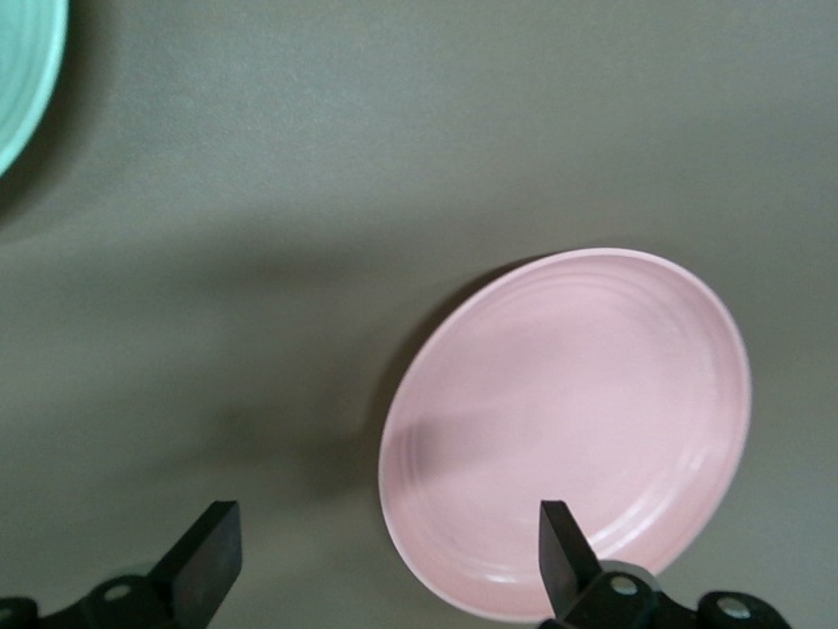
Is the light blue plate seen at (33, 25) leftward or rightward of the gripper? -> left
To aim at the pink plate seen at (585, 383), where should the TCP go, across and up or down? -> right by 95 mm, up by 20 mm
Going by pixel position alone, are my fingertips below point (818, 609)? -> no
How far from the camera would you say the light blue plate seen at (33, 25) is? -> about 166 mm
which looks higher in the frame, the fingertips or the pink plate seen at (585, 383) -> the pink plate seen at (585, 383)
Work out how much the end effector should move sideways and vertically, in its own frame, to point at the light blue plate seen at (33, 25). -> left by 118 mm, up by 158 mm
